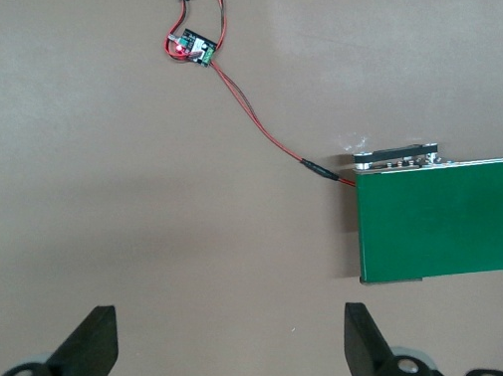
### Whether the small circuit board at pixel x=195, y=44 is to the gripper's right. Answer in JSON.
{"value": false}

### Forward distance along the tool axis, fingertips to the small circuit board at pixel x=195, y=44? Measure in centimeters. No need to be exact. Answer in JSON.
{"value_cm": 38}

### Tell me the up/down offset of the small circuit board at pixel x=195, y=44 relative to the end effector's line of sight in the wrist image. Measure in centimeters. No need to be exact. Answer in JSON. Use signs: + is down.
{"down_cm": -20}

